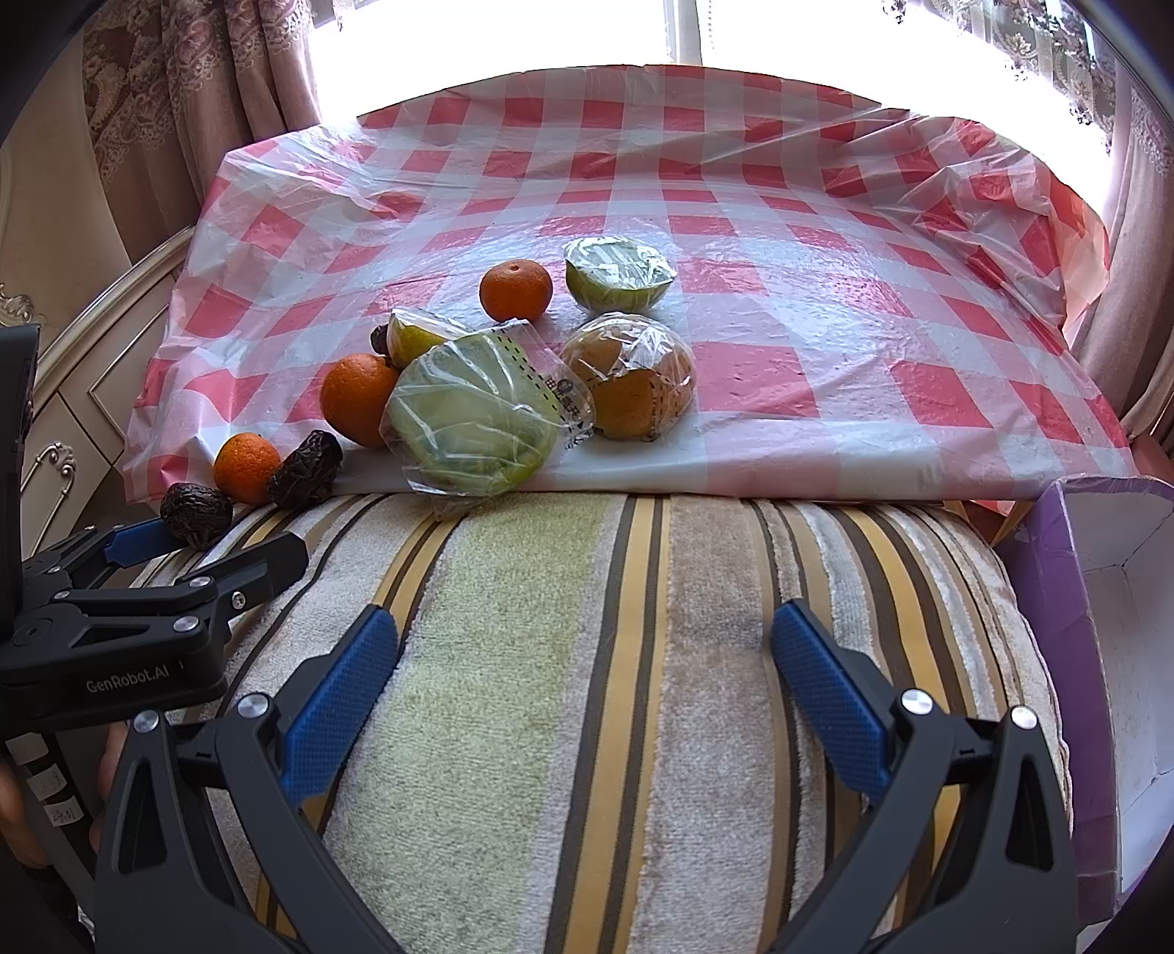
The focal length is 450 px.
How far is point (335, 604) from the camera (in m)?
0.117
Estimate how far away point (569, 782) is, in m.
0.077
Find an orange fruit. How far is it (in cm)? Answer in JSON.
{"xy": [515, 289], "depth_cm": 22.5}
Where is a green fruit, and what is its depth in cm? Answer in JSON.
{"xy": [470, 409], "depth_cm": 15.3}
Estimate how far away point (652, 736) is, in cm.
8.4
